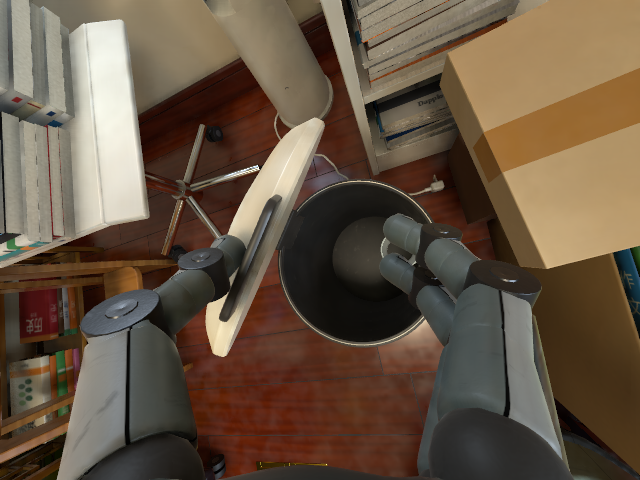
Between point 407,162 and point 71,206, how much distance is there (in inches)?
28.71

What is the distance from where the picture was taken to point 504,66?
234mm

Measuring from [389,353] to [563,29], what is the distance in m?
0.666

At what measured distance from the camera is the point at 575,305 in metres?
0.340

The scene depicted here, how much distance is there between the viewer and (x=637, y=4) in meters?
0.206

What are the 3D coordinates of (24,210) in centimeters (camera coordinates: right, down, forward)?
(-43.0, -4.3, 34.3)

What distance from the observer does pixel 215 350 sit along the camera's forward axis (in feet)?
0.579

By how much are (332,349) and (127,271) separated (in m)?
0.666

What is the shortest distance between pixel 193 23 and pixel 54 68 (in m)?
0.374

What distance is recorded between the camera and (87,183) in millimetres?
390

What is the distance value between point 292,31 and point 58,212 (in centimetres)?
56.1

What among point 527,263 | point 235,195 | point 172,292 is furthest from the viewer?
point 235,195

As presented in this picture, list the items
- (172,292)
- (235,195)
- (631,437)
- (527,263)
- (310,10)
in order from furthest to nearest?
(235,195) → (310,10) → (631,437) → (527,263) → (172,292)

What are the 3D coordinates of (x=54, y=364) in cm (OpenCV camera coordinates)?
(-94.2, 44.2, 83.7)

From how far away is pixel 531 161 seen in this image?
0.222 m

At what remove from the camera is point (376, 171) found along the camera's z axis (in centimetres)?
66.2

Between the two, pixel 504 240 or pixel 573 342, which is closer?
pixel 573 342

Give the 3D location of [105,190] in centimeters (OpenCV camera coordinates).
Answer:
(-34.7, -8.0, 38.1)

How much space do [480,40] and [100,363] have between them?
0.370 m

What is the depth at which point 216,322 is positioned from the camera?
0.513ft

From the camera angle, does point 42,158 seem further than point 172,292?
Yes

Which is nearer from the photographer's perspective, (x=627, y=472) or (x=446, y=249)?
(x=446, y=249)

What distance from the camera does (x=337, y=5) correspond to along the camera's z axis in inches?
8.79
